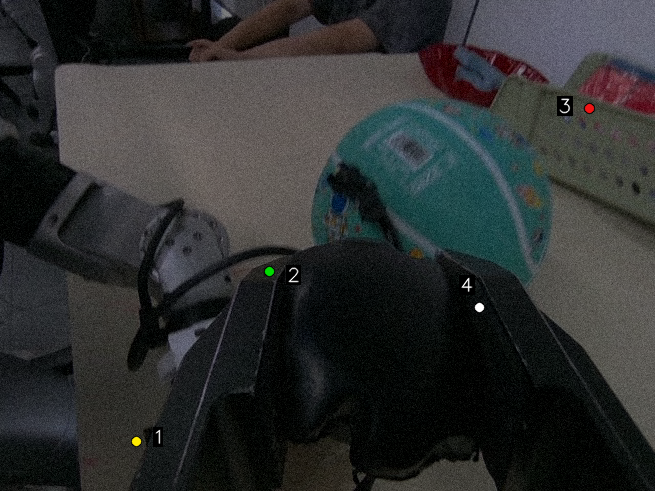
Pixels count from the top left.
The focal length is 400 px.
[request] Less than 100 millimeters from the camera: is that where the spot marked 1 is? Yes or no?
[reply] No
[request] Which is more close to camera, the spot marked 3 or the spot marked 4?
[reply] spot marked 4
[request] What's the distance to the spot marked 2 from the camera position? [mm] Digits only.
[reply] 80
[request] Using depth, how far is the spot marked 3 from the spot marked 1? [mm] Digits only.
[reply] 559
